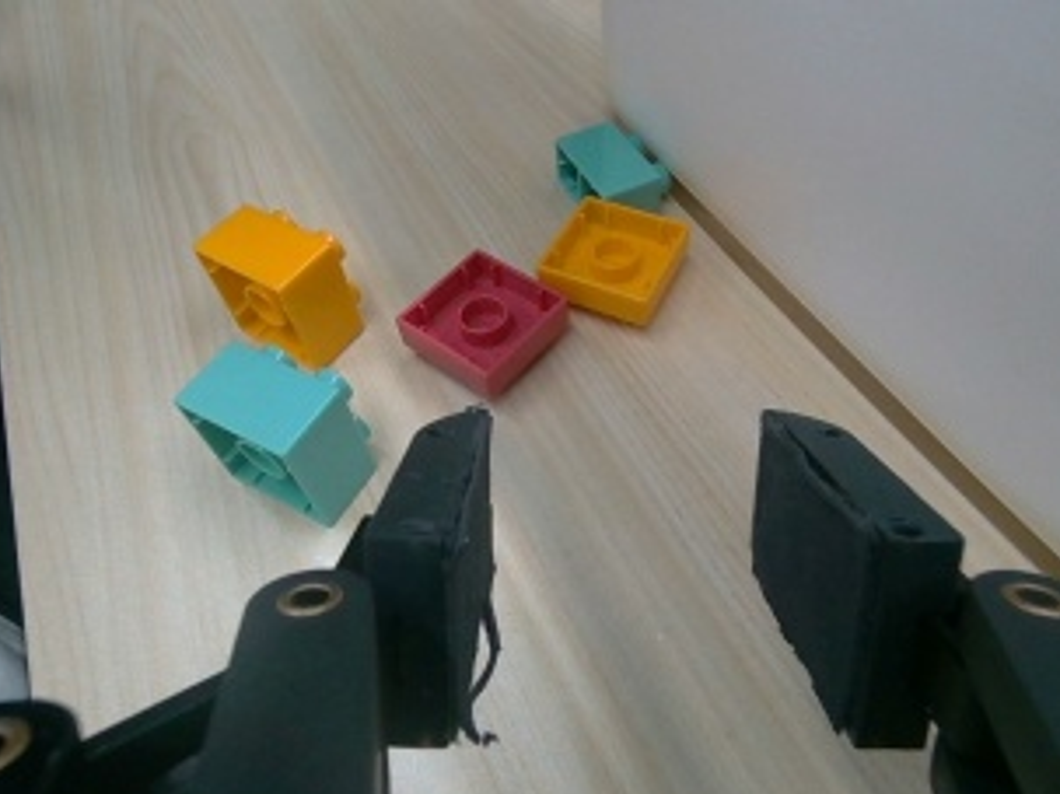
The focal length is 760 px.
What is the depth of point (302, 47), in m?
0.30
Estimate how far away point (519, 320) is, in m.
0.20
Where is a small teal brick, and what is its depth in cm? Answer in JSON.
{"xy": [278, 428], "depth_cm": 15.4}
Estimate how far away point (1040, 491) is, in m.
0.15
